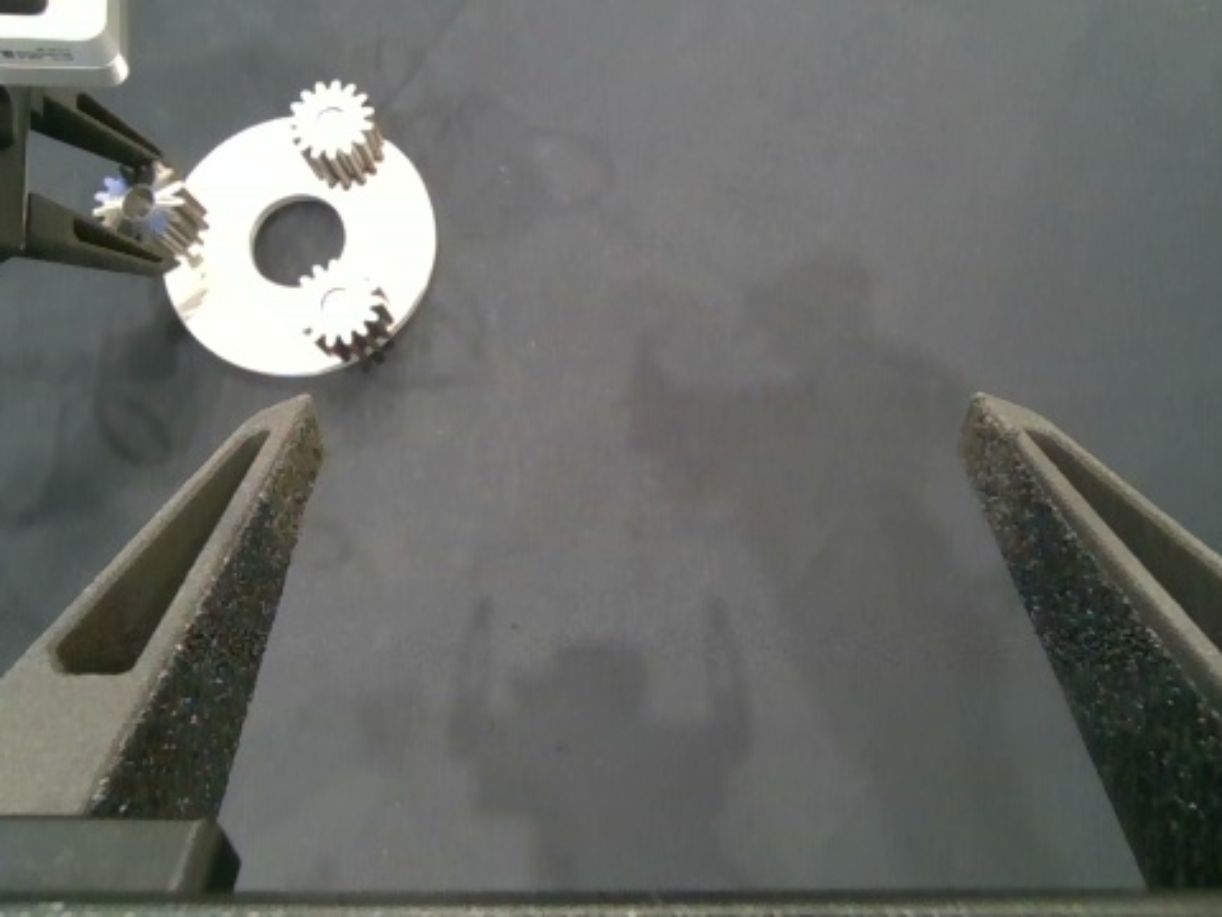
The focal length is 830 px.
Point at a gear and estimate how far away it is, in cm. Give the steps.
Pixel: (334, 131)
Edge pixels: (298, 147), (373, 122)
Size in pixels = √((373 − 298)² + (147 − 122)²) = 79 px
Actual size ≈ 3.8 cm
Distance from the camera = focal length × actual size ÷ size in pixels = 830 × 3.8 ÷ 79 = 39.9 cm
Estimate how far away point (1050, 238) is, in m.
0.405
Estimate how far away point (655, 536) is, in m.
0.386
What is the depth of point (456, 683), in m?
0.377
